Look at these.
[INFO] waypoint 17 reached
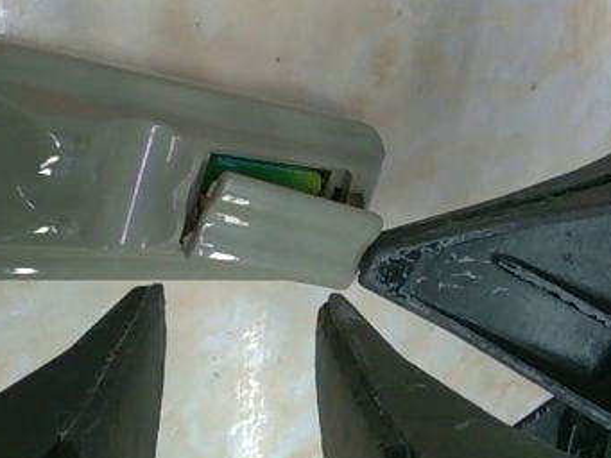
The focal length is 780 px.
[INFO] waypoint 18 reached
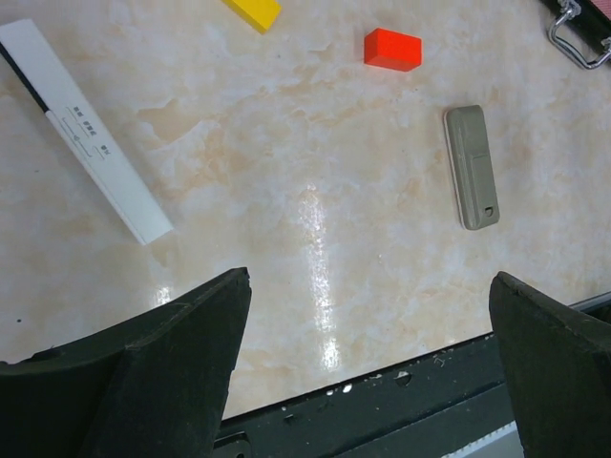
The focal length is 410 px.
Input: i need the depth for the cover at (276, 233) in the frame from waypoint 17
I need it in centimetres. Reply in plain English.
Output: Approximately 19.4 cm.
